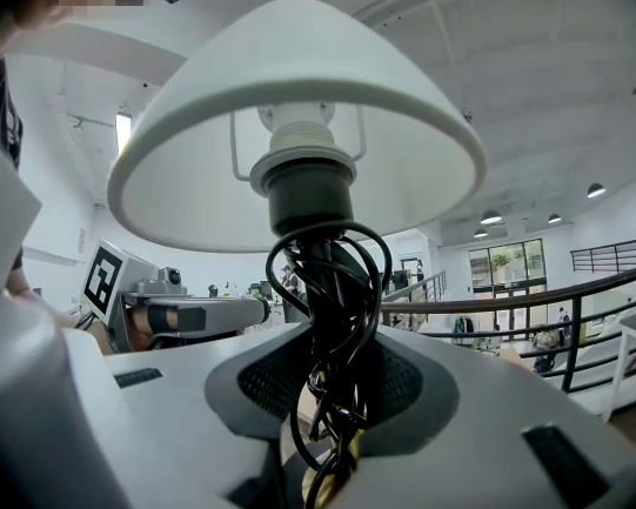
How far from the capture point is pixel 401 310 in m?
1.281

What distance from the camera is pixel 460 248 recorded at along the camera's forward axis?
677.5 cm

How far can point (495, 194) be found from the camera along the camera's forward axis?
13.331ft

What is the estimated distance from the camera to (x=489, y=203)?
15.504 ft

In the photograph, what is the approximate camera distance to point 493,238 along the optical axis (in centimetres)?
532.4

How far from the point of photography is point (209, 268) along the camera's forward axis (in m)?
5.828

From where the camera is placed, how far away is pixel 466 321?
607.3 centimetres

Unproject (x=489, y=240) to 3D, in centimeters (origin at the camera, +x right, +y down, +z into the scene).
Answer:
(753.4, -50.7, 575.2)

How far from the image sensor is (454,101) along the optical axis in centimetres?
173.1

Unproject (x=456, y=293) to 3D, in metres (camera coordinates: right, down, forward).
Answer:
(6.186, 1.868, 6.560)

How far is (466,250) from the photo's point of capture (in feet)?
21.818
